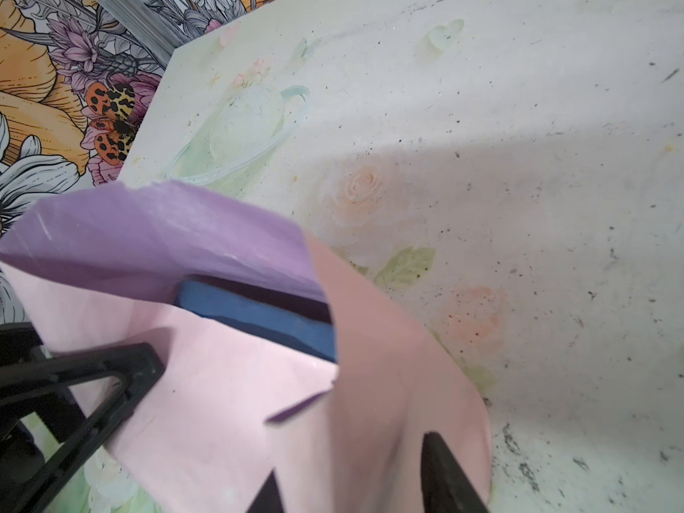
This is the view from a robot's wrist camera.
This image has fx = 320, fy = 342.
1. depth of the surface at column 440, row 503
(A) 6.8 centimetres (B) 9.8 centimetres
(A) 6.8 centimetres
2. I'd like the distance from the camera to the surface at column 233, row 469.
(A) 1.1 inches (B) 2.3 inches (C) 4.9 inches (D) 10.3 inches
(C) 4.9 inches
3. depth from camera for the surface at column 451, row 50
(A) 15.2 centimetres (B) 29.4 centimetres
(B) 29.4 centimetres
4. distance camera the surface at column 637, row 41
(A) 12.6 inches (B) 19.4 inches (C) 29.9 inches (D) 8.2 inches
(D) 8.2 inches
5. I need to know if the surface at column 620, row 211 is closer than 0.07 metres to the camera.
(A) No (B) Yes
(A) No
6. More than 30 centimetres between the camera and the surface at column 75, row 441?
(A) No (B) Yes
(A) No
